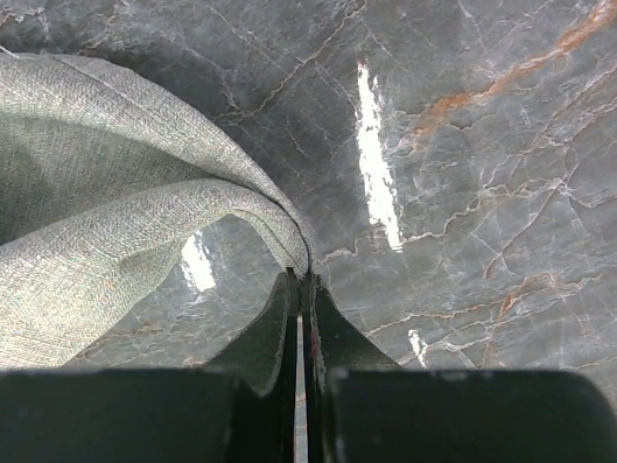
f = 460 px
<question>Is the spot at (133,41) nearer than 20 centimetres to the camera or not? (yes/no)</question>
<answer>yes</answer>
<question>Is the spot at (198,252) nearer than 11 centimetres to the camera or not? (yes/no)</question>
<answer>no</answer>
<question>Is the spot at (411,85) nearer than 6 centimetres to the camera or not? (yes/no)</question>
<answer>no</answer>
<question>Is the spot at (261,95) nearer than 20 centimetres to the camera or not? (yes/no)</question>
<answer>yes</answer>
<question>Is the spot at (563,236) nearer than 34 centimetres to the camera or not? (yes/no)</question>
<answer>yes</answer>
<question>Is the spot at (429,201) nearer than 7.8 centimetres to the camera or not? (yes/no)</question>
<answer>no</answer>
